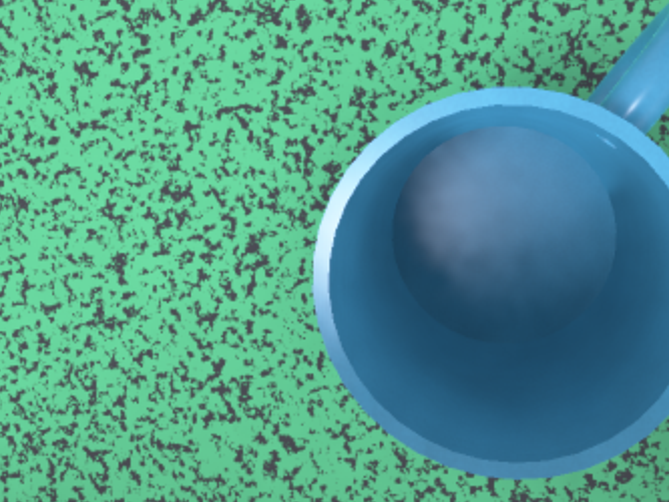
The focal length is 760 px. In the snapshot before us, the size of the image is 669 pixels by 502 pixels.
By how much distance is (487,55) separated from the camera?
0.716 ft

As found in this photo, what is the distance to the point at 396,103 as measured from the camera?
225mm

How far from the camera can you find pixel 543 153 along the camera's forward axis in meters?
0.21

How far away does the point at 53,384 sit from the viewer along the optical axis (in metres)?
0.26

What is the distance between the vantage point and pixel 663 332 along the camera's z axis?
14.5 cm

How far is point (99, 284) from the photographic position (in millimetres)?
253

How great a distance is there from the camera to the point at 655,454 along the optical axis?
0.730 feet
